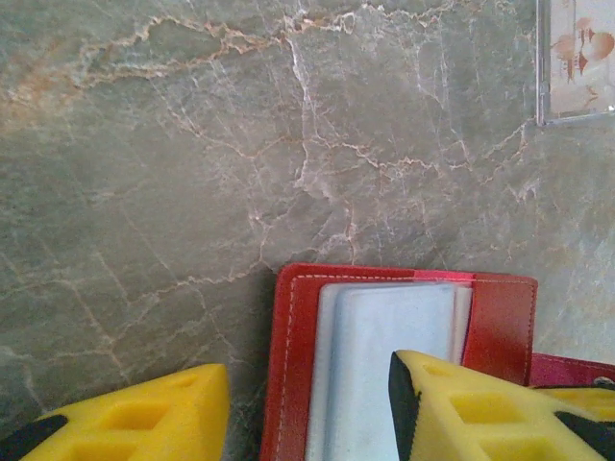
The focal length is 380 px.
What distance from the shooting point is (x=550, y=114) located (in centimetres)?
19.5

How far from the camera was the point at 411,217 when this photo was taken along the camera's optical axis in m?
0.137

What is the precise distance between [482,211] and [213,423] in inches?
5.52

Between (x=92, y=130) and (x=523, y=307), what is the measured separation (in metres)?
0.194

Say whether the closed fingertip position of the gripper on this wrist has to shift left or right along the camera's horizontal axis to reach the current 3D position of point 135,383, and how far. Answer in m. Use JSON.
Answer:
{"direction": "left", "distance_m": 0.038}

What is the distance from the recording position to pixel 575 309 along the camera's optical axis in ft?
0.809

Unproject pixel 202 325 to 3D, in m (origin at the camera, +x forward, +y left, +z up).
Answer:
(0.092, 0.024, -0.023)

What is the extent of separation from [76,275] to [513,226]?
7.34 inches

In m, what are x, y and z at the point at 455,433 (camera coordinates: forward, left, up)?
(0.057, -0.023, -0.031)

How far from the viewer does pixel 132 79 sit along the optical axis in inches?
3.09

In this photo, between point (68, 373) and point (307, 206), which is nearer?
point (68, 373)

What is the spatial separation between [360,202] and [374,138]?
21mm

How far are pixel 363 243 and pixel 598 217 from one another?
0.765 feet

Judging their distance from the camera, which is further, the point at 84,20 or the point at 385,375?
the point at 385,375

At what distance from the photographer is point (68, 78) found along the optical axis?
0.072m

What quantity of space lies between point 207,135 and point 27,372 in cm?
6.0

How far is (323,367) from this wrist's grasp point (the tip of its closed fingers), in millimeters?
14

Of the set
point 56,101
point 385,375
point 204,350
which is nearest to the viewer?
point 56,101

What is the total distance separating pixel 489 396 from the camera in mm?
69

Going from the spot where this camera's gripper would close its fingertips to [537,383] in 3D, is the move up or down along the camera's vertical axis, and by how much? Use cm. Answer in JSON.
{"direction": "down", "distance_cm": 4.5}

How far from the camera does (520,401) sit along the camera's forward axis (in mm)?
65

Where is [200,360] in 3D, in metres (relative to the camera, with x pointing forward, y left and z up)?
(0.092, 0.025, -0.032)

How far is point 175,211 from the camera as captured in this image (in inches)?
3.38

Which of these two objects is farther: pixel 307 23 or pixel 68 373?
pixel 307 23

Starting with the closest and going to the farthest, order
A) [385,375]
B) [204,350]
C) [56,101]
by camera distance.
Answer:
[56,101]
[204,350]
[385,375]

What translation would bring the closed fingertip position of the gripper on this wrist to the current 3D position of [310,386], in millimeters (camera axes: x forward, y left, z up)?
(11, -1, -9)

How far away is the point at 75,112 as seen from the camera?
0.073 metres
